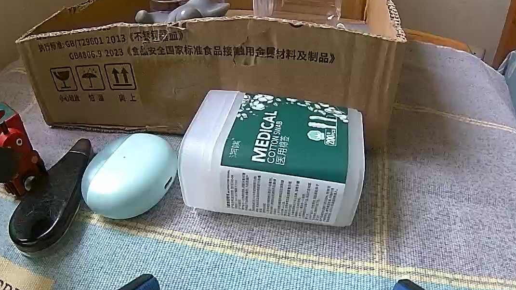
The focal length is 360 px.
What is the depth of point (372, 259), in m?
0.165
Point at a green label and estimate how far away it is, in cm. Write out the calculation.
Location: (279, 136)
Opposite edges: (231, 128), (348, 145)
Size in the image = √((348 − 231)² + (145 − 128)²) = 118 px
Actual size ≈ 5.4 cm
Depth = focal length × actual size / size in the image = 360 × 5.4 / 118 = 16.5 cm
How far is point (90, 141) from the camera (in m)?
0.228
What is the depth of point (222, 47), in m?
0.186
